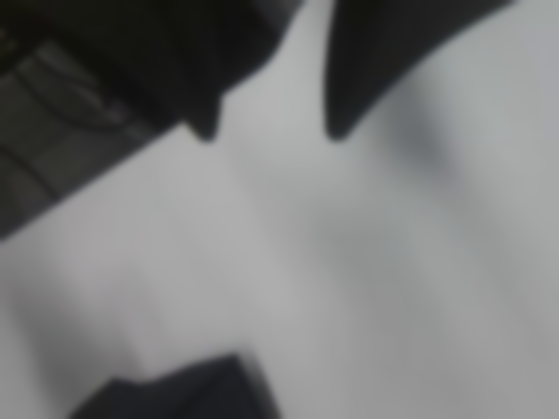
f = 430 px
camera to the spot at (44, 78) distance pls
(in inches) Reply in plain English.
Maybe 56.2 inches.

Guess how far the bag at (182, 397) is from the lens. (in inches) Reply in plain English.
About 9.3 inches from the camera.

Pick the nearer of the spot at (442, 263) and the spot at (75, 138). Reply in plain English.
Pretty sure it's the spot at (442, 263).

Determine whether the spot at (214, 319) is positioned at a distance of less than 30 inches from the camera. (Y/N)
Y

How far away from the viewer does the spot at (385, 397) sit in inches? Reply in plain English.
Around 12.4 inches.

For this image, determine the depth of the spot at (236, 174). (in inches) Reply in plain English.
It's about 13.7 inches away.

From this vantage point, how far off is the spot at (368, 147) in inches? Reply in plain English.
It's about 12.6 inches away.

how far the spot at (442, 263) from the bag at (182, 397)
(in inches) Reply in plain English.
My estimate is 7.6 inches.

